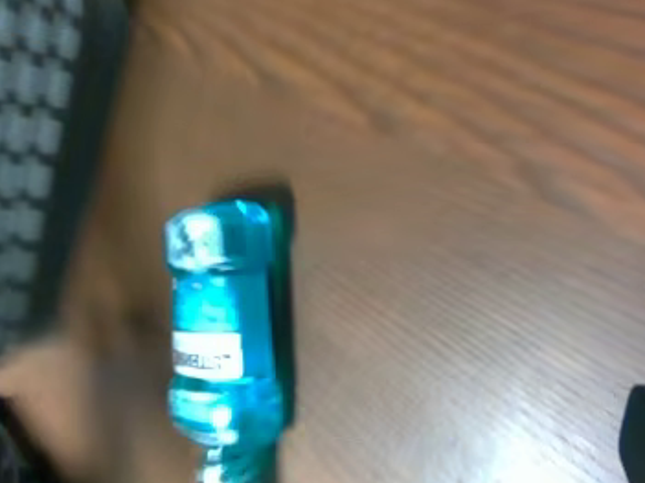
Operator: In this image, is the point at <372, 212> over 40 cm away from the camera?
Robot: No
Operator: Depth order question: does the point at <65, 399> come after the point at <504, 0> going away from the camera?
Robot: Yes
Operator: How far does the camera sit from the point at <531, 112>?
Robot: About 24.5 cm
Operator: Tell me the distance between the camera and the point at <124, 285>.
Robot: About 44.0 cm
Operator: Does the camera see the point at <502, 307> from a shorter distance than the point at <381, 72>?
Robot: Yes
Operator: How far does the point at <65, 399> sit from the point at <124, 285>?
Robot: About 13.8 cm
